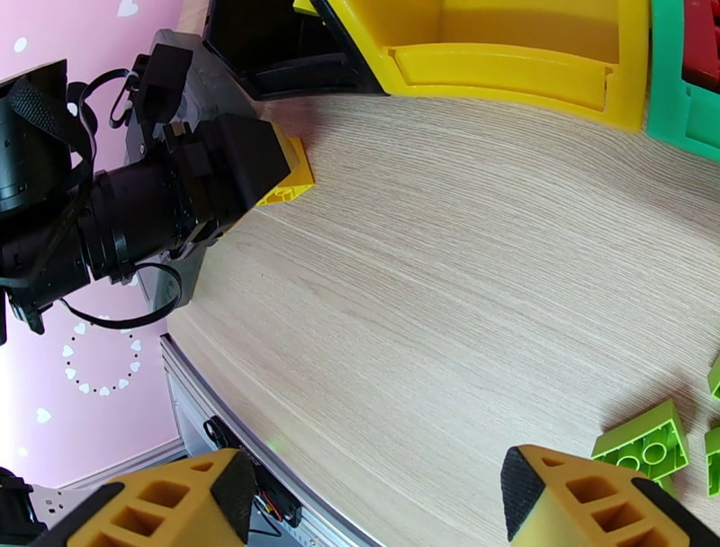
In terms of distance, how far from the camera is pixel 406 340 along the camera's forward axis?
0.236 metres

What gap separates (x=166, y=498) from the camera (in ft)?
0.223

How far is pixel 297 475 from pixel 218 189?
333 mm

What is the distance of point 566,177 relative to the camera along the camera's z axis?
0.152 m

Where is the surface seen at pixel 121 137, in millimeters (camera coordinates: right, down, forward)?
(-370, -217, 431)

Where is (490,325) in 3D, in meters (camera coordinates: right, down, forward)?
(0.064, 0.022, 0.196)

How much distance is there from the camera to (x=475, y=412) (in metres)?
0.213

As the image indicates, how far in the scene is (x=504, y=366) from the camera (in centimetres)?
19.5

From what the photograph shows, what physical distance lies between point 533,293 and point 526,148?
7.1 centimetres

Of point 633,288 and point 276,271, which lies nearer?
point 633,288

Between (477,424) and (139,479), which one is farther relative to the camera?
(477,424)

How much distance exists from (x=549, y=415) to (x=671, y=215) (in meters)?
0.123

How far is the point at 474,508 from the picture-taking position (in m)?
0.228

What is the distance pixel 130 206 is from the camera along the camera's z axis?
0.513ft

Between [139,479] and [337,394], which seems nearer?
[139,479]

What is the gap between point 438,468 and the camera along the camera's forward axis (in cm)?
24.2

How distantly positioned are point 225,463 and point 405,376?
17.6 centimetres
